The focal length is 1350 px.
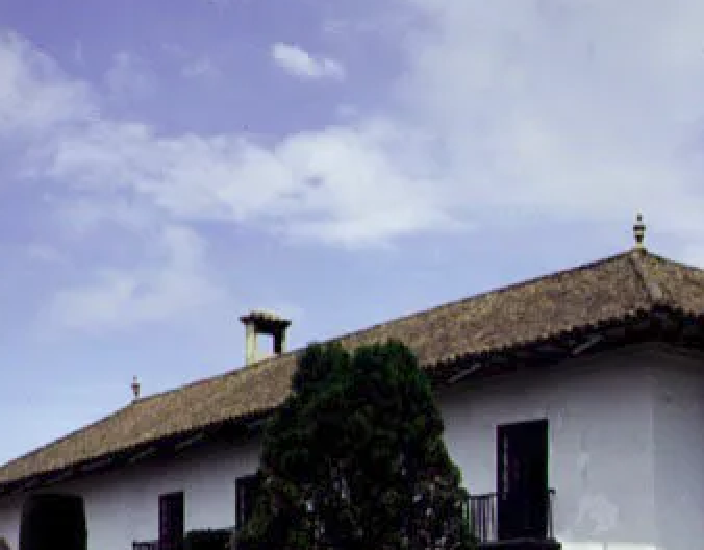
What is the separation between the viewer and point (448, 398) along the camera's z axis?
77.4ft

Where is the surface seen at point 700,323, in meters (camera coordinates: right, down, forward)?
(5.04, 0.69, 19.16)

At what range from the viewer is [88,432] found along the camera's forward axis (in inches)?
1593

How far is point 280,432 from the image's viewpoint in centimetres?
1629

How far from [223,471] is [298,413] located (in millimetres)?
13459

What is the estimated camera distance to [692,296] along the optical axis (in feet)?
71.4

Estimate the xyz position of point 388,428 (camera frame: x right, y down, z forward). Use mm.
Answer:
(426, 1799, 15873)

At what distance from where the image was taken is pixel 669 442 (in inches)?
783

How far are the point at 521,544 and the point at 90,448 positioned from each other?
18.3 metres

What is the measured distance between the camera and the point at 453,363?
72.5ft

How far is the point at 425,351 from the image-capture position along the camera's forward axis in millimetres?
25066

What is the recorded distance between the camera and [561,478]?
68.5ft

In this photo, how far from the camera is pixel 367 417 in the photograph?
1581 cm

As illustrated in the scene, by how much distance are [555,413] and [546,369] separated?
0.77 meters

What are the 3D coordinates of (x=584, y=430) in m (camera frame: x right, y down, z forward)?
(3.60, 2.41, 20.69)

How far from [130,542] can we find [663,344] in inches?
675
